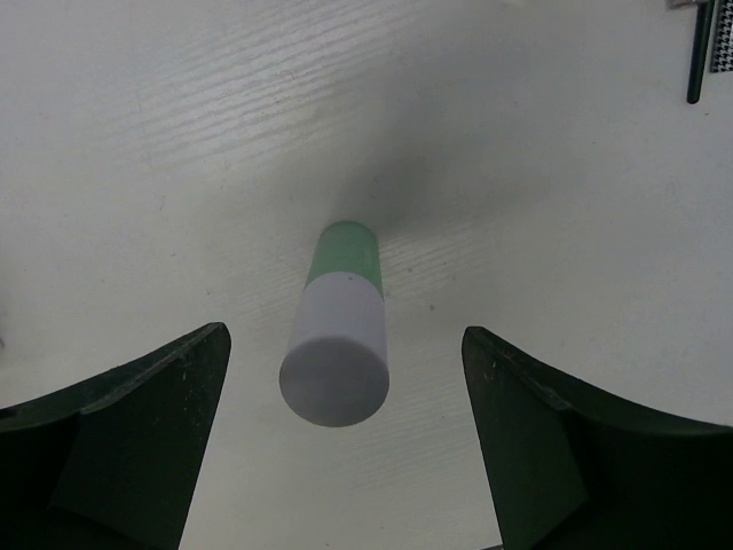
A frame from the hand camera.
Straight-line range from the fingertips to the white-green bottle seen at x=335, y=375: 3.1 centimetres.
